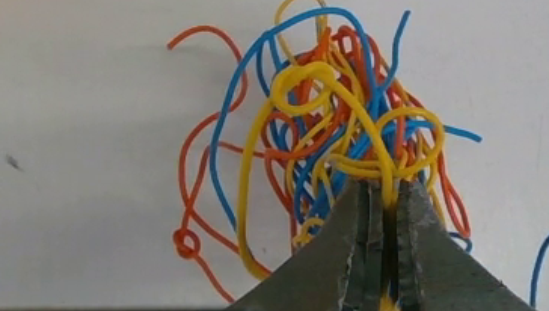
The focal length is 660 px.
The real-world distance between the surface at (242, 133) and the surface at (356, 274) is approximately 16.1 cm.
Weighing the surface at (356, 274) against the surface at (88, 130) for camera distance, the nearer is the surface at (356, 274).
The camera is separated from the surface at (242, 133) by 24.8 cm.
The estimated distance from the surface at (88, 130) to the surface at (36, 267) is 4.8 cm.
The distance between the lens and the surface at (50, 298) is 23.3 cm.
